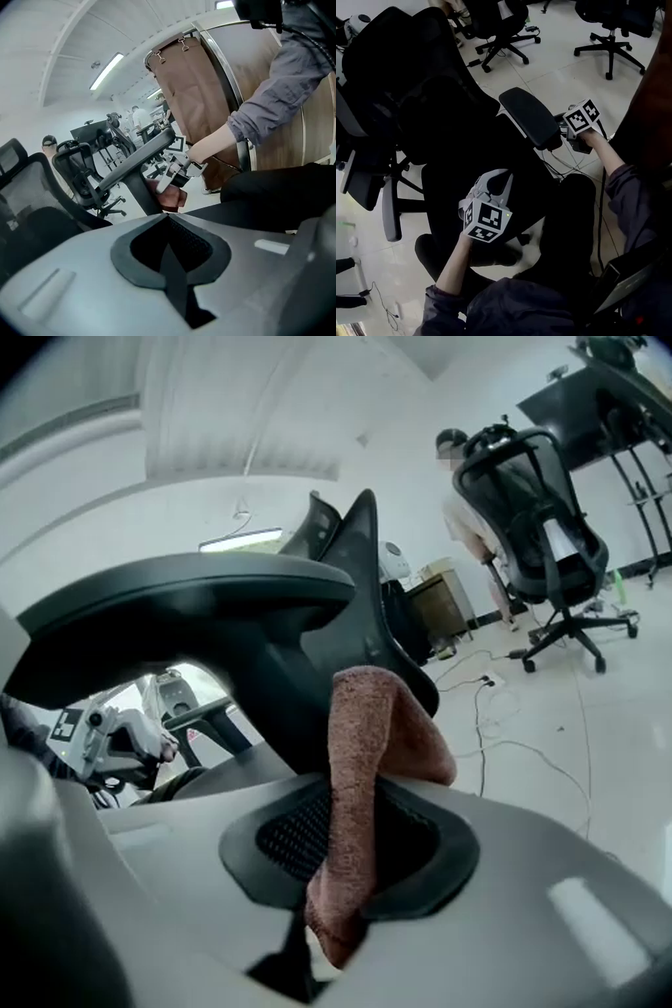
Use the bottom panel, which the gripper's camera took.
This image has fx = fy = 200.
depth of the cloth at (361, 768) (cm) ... 9
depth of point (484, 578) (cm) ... 172
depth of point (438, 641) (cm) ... 194
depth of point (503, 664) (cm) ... 100
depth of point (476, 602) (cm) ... 191
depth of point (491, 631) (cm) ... 163
